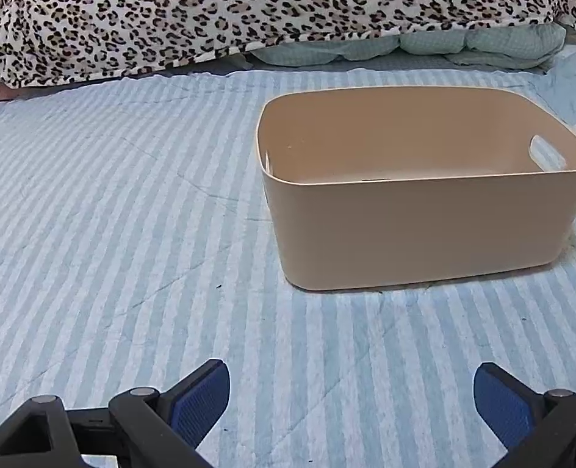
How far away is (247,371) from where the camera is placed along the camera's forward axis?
1.082ft

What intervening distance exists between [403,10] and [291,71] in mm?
248

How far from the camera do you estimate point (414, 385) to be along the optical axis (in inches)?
12.23

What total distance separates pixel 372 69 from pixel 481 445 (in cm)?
74.3

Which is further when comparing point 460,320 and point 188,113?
point 188,113

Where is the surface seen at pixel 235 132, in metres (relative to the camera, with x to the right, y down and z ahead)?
(-0.077, -0.144, 0.642)

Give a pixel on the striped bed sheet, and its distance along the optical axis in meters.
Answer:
(79, 239), 0.467 meters

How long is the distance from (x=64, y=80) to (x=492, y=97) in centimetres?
82.9

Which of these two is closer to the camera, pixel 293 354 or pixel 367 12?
pixel 293 354

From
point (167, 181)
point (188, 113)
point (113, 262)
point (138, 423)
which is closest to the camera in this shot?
point (138, 423)

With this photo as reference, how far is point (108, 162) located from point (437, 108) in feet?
1.414

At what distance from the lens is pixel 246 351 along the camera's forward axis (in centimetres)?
34.4

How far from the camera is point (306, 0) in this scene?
0.768m

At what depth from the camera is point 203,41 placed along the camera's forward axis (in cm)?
81.6

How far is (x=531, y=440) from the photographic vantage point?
0.069 metres

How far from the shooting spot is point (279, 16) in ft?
2.588

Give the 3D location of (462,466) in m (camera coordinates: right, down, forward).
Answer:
(0.113, 0.156, 0.260)

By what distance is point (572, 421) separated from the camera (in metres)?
0.074
